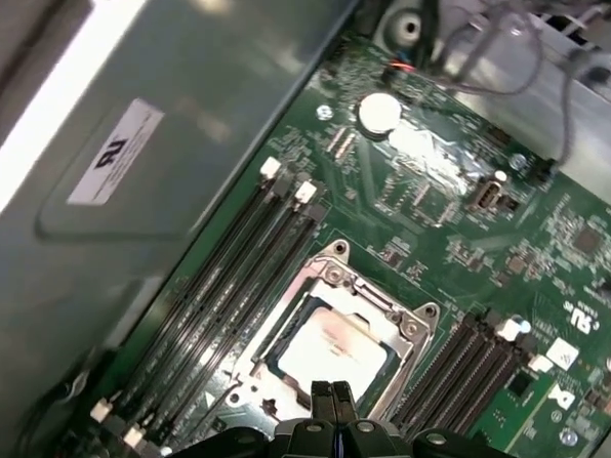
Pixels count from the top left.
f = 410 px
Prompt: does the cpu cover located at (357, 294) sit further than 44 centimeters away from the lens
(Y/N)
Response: N.

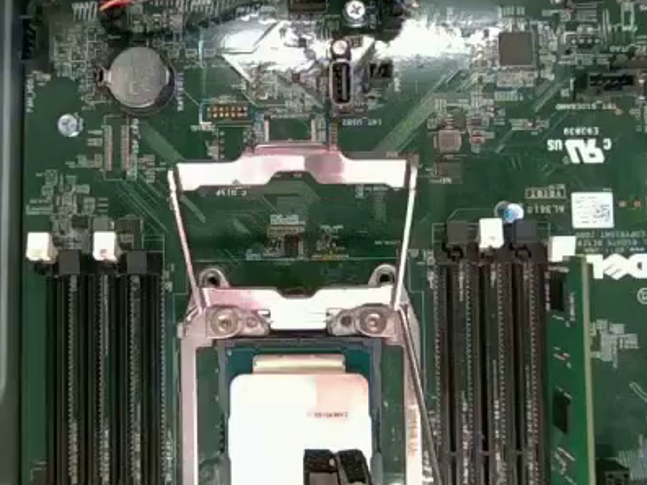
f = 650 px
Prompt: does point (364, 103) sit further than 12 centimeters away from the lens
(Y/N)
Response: Y.

